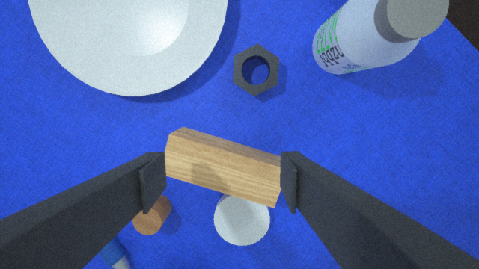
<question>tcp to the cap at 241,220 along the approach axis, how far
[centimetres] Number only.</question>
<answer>7</answer>
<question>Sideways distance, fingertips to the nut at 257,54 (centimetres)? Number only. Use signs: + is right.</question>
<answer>3</answer>
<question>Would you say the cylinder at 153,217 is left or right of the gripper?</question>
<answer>left</answer>
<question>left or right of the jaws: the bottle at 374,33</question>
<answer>right</answer>
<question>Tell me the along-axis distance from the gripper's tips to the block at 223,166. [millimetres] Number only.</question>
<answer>43</answer>
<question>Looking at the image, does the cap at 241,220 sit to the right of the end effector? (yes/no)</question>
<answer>yes</answer>
